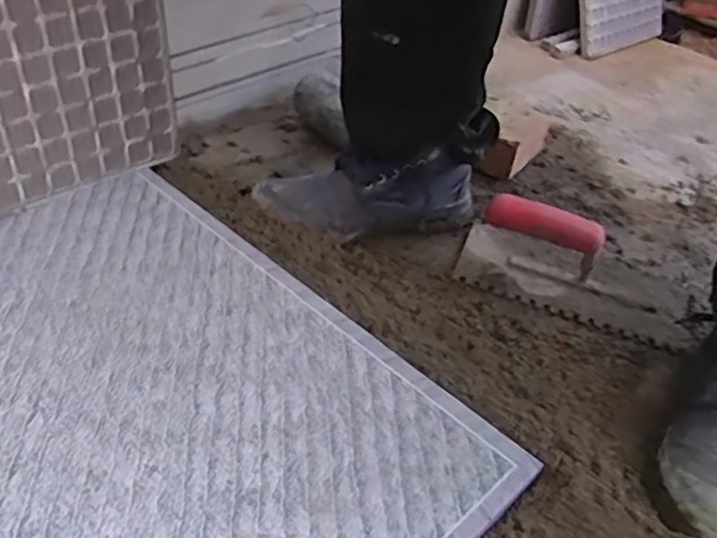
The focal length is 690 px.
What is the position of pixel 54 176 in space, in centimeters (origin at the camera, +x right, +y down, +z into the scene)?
(-27.4, -8.3, 61.3)

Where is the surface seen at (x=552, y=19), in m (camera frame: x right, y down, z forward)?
(0.346, -0.447, 1.236)

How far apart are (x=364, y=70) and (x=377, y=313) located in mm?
229

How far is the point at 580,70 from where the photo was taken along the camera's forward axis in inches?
46.63

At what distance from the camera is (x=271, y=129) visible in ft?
2.98

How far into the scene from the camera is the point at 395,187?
69.7 cm

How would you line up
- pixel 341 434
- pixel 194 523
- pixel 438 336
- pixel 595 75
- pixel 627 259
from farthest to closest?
pixel 595 75 > pixel 627 259 > pixel 438 336 > pixel 341 434 > pixel 194 523

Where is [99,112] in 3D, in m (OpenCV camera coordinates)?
(-0.231, -0.140, 0.610)

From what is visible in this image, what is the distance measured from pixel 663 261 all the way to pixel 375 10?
438mm

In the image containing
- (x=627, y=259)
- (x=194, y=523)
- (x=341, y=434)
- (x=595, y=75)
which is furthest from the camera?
(x=595, y=75)

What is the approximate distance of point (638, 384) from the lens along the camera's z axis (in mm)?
637

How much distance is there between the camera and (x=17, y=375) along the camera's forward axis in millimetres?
470

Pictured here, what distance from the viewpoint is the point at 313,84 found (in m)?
0.86

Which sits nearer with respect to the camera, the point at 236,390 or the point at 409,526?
the point at 409,526

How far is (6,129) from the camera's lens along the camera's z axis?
562 millimetres

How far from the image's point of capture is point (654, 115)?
3.465 feet

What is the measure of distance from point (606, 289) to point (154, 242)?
45.5 cm

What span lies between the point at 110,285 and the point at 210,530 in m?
0.23

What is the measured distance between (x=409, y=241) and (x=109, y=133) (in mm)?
322

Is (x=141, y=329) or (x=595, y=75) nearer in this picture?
(x=141, y=329)

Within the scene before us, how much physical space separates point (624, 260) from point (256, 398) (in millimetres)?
492

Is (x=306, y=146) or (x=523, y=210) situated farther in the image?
(x=306, y=146)

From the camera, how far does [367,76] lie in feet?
2.07
